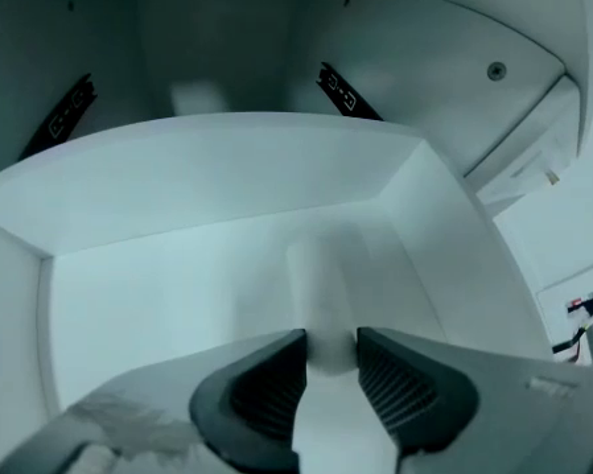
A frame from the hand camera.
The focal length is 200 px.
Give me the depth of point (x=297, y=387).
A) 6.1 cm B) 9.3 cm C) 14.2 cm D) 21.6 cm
B) 9.3 cm

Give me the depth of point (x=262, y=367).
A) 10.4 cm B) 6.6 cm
B) 6.6 cm

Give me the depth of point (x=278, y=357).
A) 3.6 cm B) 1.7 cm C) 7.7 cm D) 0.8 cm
C) 7.7 cm

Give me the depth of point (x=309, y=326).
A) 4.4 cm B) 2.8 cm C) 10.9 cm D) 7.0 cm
C) 10.9 cm

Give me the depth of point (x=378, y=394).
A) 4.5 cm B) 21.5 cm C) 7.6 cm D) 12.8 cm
C) 7.6 cm

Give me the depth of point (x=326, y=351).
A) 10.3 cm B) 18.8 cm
A) 10.3 cm

